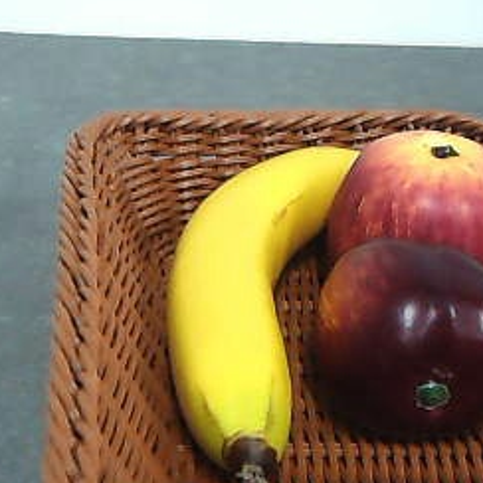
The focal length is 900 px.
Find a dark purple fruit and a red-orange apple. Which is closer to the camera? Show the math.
Dark purple fruit: pixel (418, 339), depth ≈ 27.0 cm
Red-orange apple: pixel (428, 187), depth ≈ 31.8 cm
Comparison: 27.0 < 31.8
Answer: dark purple fruit
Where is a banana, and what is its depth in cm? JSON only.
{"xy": [230, 369], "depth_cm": 26.9}
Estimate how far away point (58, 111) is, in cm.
56.6
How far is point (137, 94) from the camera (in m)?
0.601
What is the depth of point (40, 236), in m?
0.427
